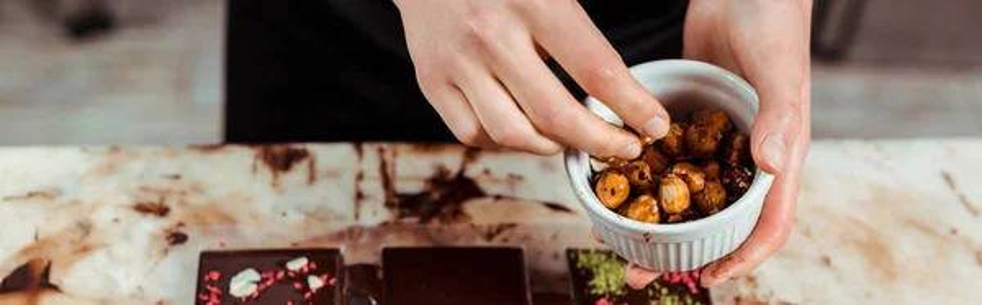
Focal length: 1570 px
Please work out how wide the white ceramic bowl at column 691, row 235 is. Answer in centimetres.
Best guess: 9.4 cm.

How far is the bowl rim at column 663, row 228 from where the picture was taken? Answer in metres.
0.698 m.

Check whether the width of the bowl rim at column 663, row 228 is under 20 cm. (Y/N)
Y.

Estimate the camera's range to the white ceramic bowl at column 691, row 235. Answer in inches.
It's roughly 27.8 in from the lens.

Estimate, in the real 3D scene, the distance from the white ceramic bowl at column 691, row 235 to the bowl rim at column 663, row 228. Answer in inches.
About 0.6 in apart.

